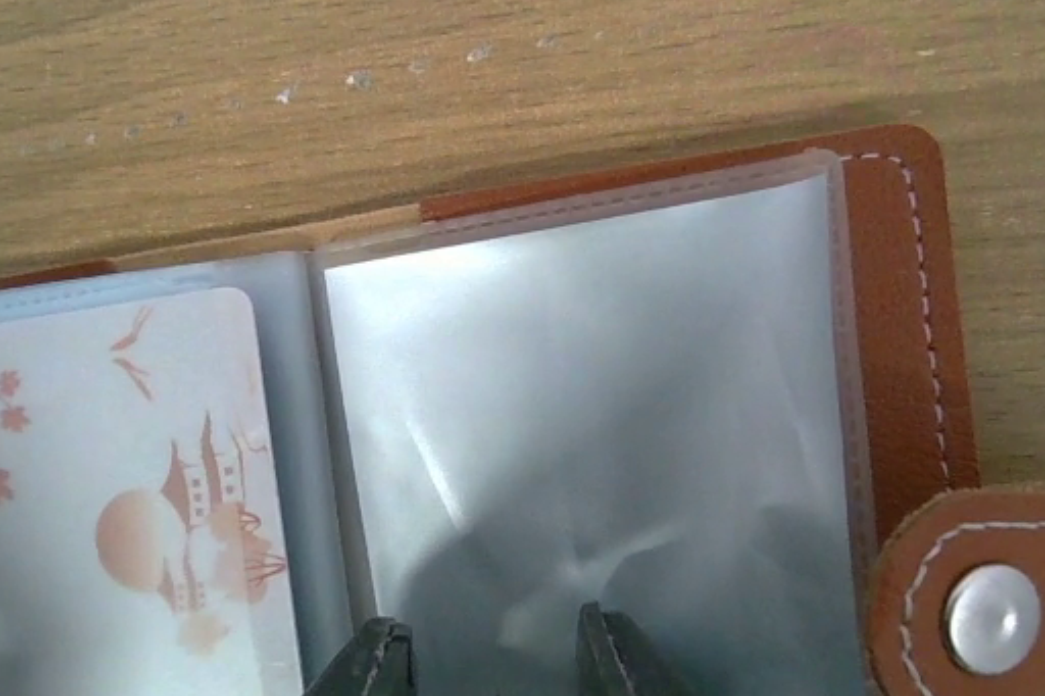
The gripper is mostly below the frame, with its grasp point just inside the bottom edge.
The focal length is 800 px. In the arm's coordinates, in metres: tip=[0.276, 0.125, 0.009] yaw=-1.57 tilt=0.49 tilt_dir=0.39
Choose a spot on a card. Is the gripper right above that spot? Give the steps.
Card: pixel (74, 517)
Spot straight below the gripper: (497, 663)
Error right in the image ≈ -0.052 m
Error up in the image ≈ 0.017 m
Image right, in the arm's axes = (cos(yaw), sin(yaw)) = (cos(-1.57), sin(-1.57)) = (0.001, -1.000)
Image up, in the arm's axes = (-sin(yaw), cos(yaw)) = (1.000, 0.001)
Move = error right * image right + error up * image up = -0.052 * (0.001, -1.000) + 0.017 * (1.000, 0.001) = (0.017, 0.052) m
Goal = tip + move = (0.276, 0.125) + (0.017, 0.052) = (0.293, 0.177) m
Distance to move = sqrt(0.017^2 + 0.052^2) = 0.055 m
Lined up (within 0.02 m)? 0.055 >= 0.02, so no
